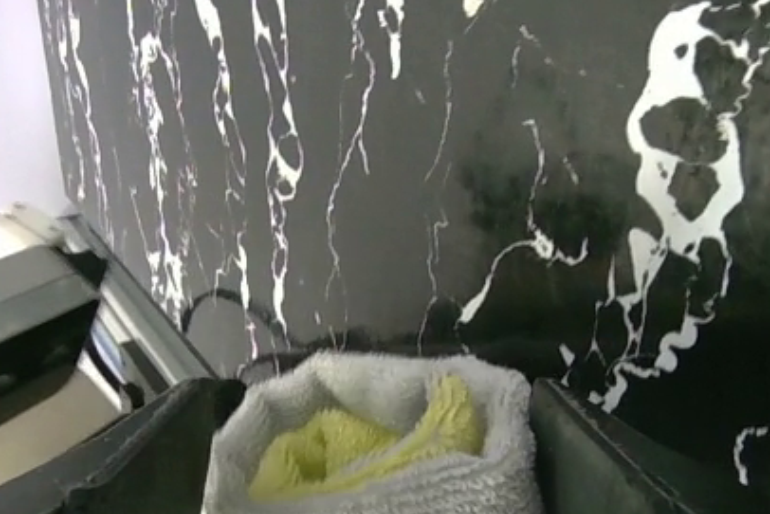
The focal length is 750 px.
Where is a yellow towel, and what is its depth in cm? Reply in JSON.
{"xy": [338, 452], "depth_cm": 16.6}
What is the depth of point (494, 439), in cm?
14.9
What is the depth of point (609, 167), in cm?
14.8
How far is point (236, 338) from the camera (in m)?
0.35
